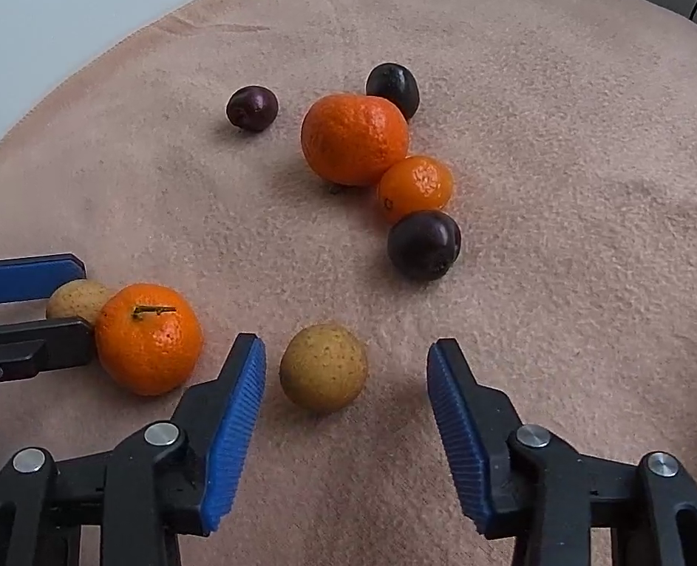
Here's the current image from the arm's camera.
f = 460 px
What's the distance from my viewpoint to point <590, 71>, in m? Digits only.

0.183

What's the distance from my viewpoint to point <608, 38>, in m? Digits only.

0.194

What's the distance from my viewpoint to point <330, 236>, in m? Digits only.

0.165

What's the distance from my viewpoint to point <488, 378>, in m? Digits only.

0.129

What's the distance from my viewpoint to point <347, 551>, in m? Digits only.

0.111

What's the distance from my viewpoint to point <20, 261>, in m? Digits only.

0.155

